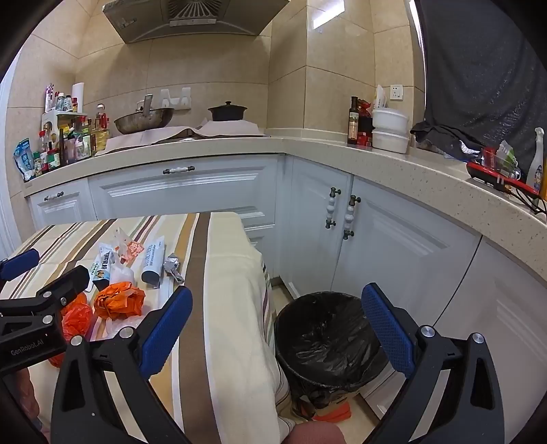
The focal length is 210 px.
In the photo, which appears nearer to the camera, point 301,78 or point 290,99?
point 301,78

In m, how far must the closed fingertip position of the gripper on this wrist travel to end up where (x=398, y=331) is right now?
0.08

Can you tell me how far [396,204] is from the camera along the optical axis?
377 mm

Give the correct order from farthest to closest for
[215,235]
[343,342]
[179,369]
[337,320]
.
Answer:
1. [337,320]
2. [343,342]
3. [215,235]
4. [179,369]

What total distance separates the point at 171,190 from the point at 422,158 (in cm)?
105.7

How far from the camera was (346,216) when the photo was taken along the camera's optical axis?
0.49m

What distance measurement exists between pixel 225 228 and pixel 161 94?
1.01 metres

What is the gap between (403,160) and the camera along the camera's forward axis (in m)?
0.31

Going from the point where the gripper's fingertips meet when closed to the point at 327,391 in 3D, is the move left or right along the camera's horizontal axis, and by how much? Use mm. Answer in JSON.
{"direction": "right", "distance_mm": 91}

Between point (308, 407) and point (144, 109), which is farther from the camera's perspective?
point (144, 109)

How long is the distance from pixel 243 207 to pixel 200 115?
718 millimetres

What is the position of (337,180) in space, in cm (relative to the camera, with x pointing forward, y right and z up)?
(54.2, 16.6, 13.3)

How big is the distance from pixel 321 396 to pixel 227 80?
4.930ft

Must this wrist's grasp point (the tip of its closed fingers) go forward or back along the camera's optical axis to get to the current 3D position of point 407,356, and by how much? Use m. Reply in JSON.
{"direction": "back", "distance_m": 0.072}

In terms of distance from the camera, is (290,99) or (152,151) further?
(290,99)

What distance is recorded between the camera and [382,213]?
41.9 centimetres

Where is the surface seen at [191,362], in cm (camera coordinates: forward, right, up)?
(16.8, -8.5, -13.4)

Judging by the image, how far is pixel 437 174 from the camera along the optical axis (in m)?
0.25

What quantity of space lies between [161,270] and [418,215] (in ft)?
1.47

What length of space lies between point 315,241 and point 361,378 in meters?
0.48

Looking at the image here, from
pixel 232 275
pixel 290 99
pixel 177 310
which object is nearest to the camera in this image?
pixel 177 310

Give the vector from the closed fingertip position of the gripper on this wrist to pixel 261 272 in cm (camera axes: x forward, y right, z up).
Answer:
(21.1, -2.6, -3.4)

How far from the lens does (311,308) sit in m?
0.52

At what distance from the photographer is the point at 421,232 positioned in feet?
1.08

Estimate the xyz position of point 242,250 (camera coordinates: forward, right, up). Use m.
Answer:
(0.368, -0.060, -0.036)

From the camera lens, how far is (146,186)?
65.9cm

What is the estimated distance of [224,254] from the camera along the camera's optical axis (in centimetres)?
35.2
